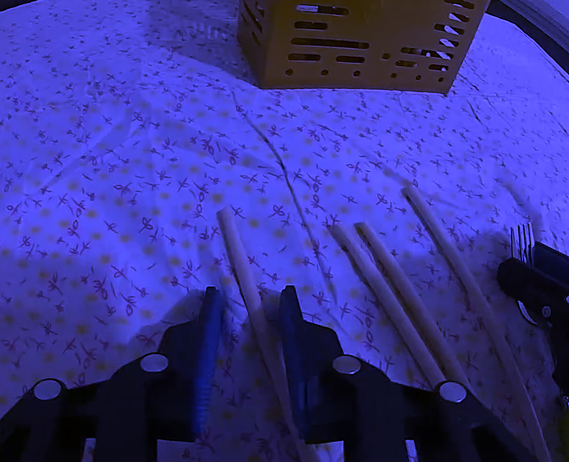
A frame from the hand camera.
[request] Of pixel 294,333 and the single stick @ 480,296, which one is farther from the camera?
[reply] single stick @ 480,296
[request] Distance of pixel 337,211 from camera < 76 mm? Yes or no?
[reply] No.
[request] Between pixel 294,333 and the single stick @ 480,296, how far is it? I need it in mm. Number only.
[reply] 102
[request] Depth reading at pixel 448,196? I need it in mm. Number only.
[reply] 174
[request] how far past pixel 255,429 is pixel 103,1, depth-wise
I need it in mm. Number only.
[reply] 129
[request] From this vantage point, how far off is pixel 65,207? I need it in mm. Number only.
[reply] 130
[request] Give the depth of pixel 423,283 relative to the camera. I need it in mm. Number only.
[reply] 144
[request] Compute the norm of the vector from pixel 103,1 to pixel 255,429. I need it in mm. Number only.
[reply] 334
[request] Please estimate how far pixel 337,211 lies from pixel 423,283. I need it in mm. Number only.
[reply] 50
